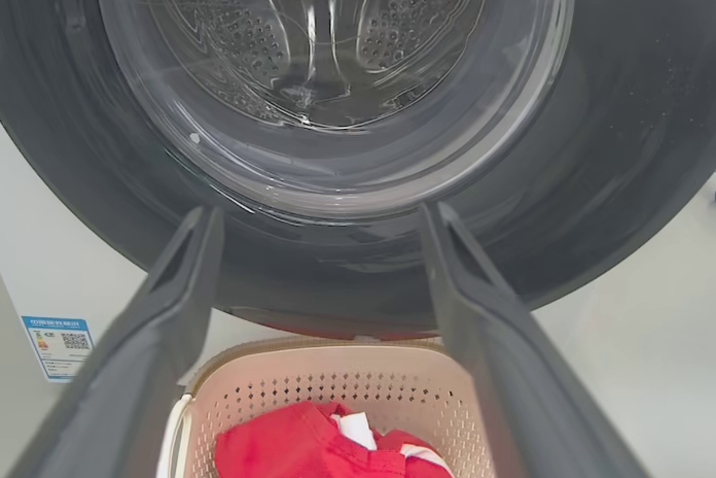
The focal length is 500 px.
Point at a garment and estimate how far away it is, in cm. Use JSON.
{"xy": [292, 466], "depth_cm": 39.8}
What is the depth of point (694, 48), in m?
0.26
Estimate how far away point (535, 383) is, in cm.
6.3
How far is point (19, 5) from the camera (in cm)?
31.1
